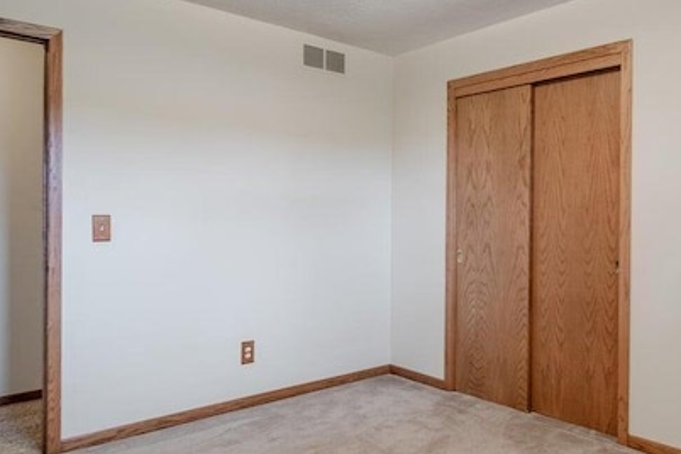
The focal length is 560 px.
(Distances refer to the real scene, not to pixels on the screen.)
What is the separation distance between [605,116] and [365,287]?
1978 millimetres

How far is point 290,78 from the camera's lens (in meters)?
3.67

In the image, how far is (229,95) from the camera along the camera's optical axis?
3.42m

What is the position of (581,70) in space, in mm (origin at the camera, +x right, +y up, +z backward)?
(1307, 849, -2898)

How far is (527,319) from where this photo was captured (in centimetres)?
321

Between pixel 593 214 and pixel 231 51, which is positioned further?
pixel 231 51

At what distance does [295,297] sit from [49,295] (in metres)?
1.37

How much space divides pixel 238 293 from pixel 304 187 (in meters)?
0.81

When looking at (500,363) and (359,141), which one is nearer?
(500,363)

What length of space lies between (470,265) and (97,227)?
7.07 ft

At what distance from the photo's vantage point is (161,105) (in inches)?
126

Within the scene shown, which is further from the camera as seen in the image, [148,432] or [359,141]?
[359,141]

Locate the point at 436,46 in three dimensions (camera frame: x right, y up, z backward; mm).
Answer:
(664, 1230, -3798)

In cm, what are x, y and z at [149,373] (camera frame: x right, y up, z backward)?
(-101, -80, -314)

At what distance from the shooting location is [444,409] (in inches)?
129

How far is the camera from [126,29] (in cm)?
309

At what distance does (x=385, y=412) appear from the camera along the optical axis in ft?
10.7

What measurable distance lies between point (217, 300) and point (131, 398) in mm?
680

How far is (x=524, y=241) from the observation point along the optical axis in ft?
10.6

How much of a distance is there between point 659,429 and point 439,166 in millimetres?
2078

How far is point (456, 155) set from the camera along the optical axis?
12.0 ft
